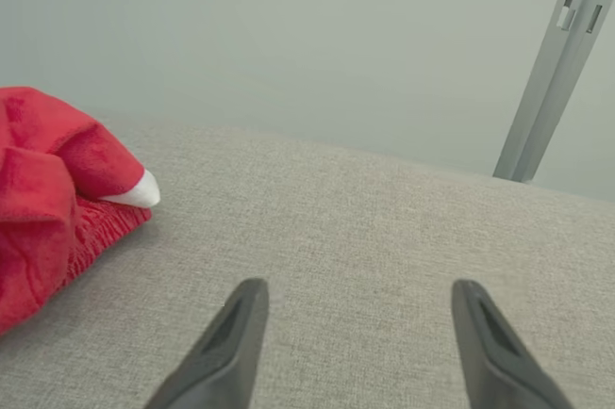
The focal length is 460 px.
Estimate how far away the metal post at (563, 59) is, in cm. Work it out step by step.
Physical span: about 6.9 cm
Edges: (539, 49), (583, 68)
Span in pixels = sqrt((583 - 539)^2 + (68 - 49)^2) = 48 px
Depth = focal length * physical span / span in pixels = 460 * 6.9 / 48 = 66.1 cm
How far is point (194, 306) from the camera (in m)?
0.224
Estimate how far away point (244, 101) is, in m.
0.710
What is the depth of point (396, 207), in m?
0.330
